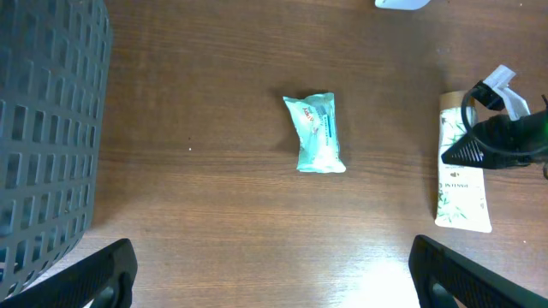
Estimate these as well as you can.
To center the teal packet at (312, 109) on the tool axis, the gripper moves 2.1 inches right and 1.8 inches down.
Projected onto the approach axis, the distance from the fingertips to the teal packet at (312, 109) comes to 12.4 inches.
